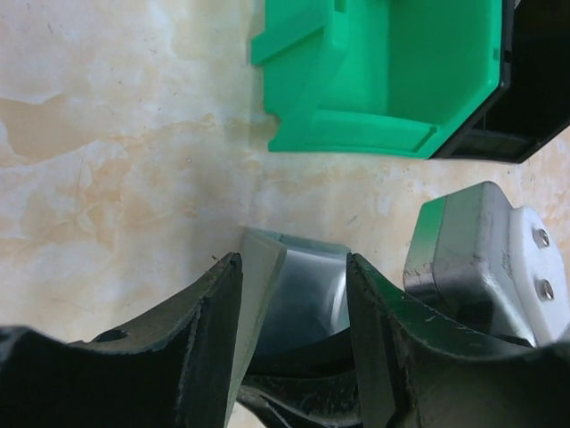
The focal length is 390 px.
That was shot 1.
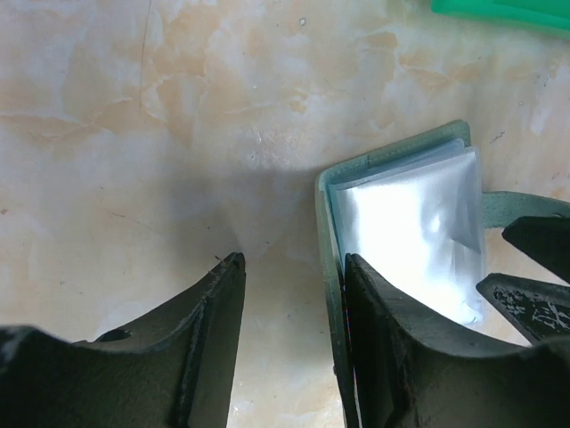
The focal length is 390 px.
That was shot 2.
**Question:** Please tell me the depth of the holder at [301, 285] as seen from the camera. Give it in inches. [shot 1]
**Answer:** Roughly 9.5 inches.

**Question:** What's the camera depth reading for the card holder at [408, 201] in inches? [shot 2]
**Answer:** Somewhere near 6.6 inches.

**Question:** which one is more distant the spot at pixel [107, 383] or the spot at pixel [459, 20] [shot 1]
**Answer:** The spot at pixel [459, 20] sits farther back.

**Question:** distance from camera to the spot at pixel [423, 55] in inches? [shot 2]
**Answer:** I'd say 6.3 inches.

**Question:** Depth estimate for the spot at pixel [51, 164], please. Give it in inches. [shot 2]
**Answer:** It's roughly 4.6 inches from the lens.

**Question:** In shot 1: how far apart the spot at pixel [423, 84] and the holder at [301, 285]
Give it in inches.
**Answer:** Around 6.0 inches.

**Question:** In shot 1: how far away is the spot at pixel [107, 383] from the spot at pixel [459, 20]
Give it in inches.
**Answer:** ~10.0 inches

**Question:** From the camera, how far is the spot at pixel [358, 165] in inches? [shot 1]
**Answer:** Somewhere near 10.6 inches.

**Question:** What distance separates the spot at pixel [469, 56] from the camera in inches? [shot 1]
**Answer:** Estimated at 8.6 inches.

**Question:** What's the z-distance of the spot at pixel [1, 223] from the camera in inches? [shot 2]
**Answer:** It's about 4.6 inches away.

